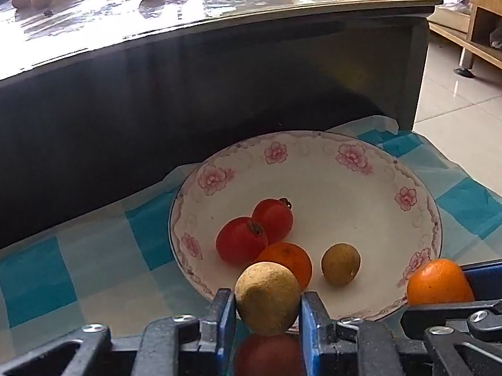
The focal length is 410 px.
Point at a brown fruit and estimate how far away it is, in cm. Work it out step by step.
Pixel: (267, 297)
Edges: (262, 262), (275, 334)
Apparent size = sqrt((275 - 262)**2 + (334 - 262)**2) = 73 px
Real size ~ 2.7 cm
Distance from the camera = focal length * real size / apparent size = 410 * 2.7 / 73 = 15.2 cm
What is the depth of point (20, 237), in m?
0.280
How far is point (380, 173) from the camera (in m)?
0.314
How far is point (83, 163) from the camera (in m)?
0.275
